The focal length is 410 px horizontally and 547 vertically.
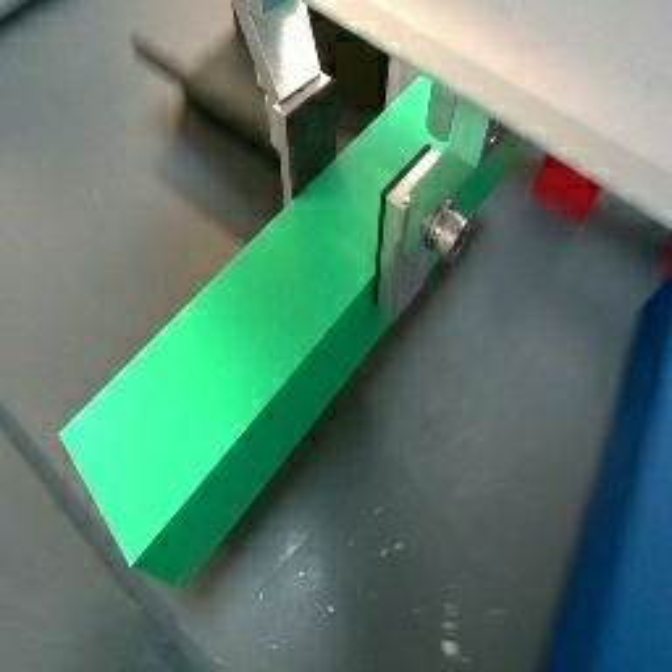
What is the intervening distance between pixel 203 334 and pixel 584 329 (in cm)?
17.8

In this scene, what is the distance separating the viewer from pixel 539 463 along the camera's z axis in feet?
0.56

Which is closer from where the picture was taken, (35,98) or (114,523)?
(114,523)

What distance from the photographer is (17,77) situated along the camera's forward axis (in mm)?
277

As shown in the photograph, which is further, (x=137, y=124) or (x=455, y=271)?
(x=137, y=124)

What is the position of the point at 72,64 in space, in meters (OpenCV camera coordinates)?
(-0.179, -0.142, 0.283)

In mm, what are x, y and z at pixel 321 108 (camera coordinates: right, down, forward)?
(-2, -60, 144)

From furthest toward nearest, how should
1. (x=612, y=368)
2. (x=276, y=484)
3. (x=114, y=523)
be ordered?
(x=612, y=368), (x=276, y=484), (x=114, y=523)

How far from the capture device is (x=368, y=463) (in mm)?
172

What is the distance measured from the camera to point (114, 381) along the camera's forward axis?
122 mm

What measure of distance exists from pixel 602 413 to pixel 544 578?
0.07 meters

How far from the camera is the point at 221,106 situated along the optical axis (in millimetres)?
215

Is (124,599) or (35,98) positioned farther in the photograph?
(35,98)

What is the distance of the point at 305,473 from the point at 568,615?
0.10 m

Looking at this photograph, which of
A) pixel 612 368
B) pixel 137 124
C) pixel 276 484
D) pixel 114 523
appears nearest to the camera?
pixel 114 523

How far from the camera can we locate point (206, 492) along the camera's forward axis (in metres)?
0.12

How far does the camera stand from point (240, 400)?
0.395ft

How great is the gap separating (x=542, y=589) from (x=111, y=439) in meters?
0.15

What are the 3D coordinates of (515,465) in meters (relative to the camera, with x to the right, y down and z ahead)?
(0.079, 0.041, 0.172)

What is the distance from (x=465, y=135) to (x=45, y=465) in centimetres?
18.7

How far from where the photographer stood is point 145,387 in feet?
0.40

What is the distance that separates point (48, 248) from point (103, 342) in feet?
0.20

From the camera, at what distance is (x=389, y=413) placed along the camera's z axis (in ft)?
0.59
